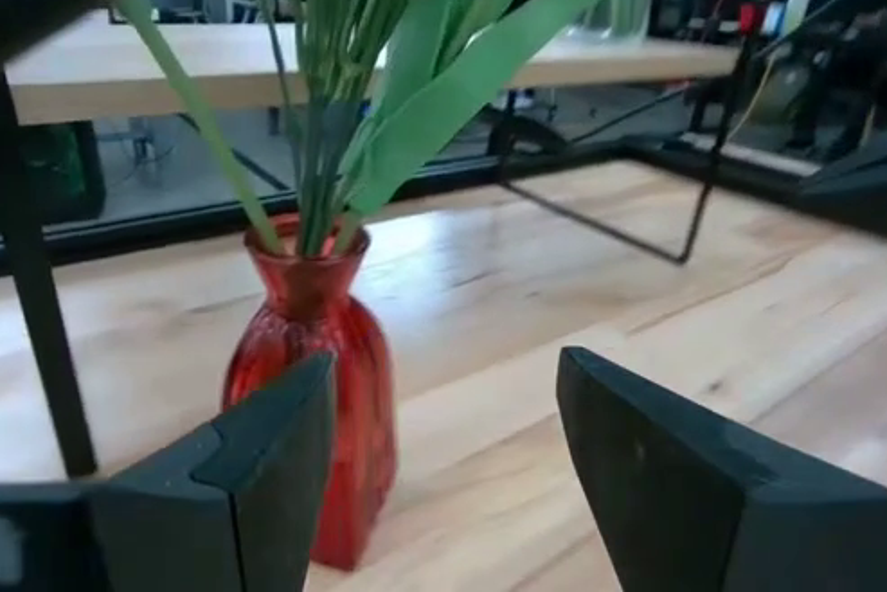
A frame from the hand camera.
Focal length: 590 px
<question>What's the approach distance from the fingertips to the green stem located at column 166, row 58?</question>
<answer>about 50 millimeters</answer>
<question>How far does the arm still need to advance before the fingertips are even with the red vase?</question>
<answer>about 66 millimeters</answer>
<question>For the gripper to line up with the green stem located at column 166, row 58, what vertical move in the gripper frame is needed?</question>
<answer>up by 56 millimeters</answer>
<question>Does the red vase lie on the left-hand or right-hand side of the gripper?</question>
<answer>left</answer>
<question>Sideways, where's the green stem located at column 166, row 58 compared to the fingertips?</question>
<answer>left by 66 millimeters</answer>
